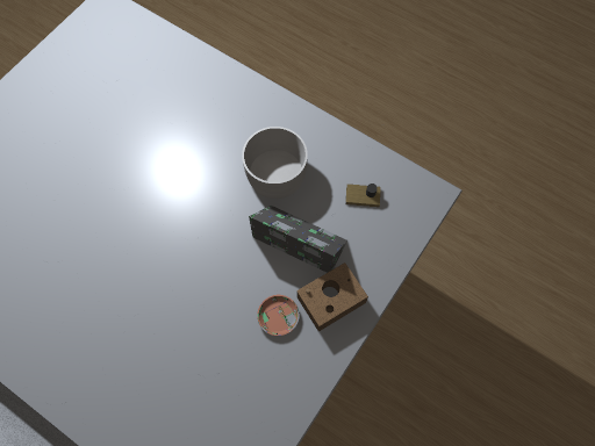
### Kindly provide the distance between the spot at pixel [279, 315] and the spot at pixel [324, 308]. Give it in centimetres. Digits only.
8

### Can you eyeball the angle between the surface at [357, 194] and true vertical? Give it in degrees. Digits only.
90

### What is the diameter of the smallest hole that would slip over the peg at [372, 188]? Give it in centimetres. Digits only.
2

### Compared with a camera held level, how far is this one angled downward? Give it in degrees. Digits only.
67

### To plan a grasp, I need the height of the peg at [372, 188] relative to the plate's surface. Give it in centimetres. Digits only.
2

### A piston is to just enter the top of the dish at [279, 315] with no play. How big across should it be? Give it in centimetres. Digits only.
7

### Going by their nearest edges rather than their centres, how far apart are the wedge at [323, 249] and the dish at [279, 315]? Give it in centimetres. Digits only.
7

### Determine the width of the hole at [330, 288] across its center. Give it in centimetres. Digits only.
3

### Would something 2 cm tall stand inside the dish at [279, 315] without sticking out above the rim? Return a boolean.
False

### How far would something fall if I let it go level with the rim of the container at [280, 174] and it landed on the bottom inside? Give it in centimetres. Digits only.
7

